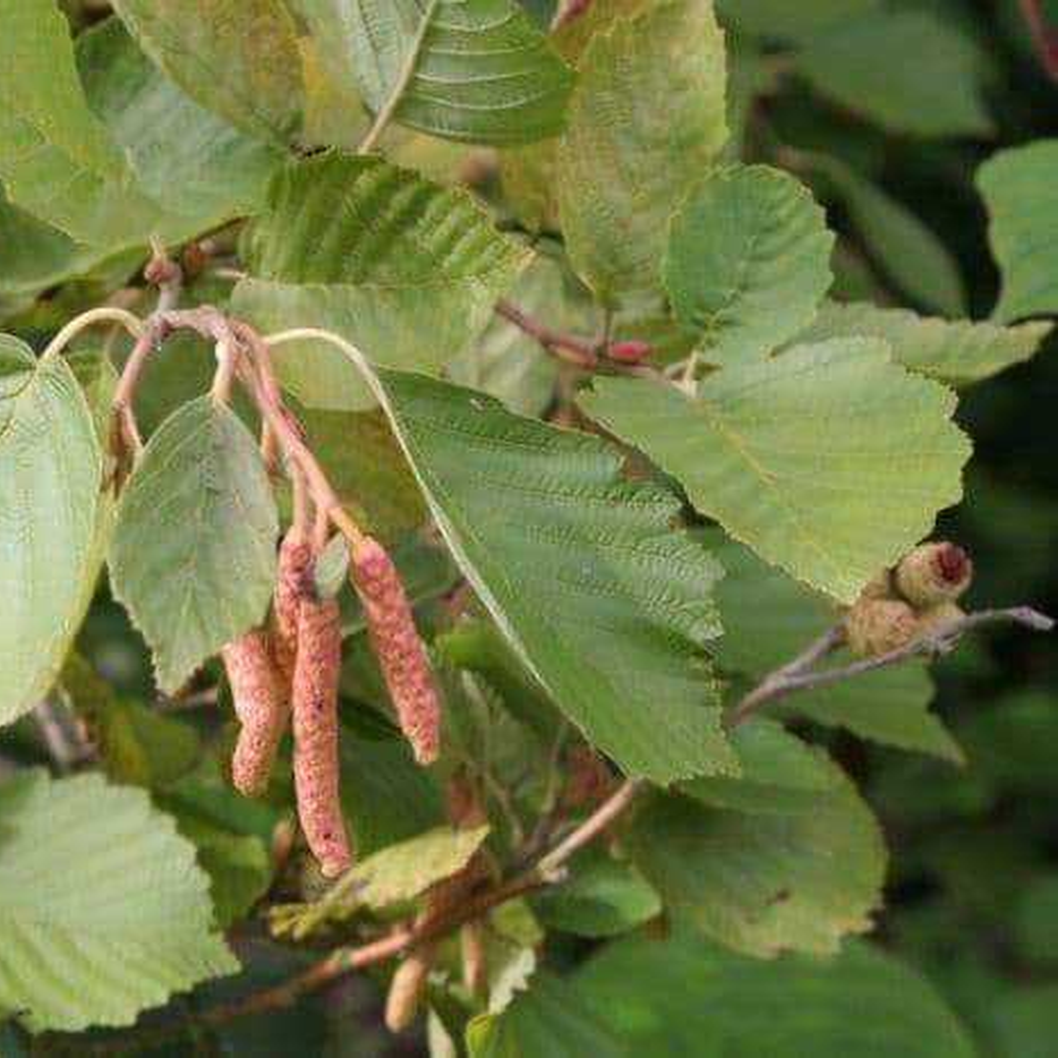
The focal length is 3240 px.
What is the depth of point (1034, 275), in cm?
49.7
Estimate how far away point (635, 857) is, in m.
0.489
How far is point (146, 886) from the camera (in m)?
0.476
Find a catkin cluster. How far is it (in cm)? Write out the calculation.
Pixel: (313, 685)
Endpoints: (322, 866), (359, 540)
Apparent span = sqrt((359 - 322)^2 + (866 - 540)^2) = 328 px
Real span: about 4.0 cm
Distance from the camera = focal length * real span / apparent span = 3240 * 4.0 / 328 = 39.5 cm
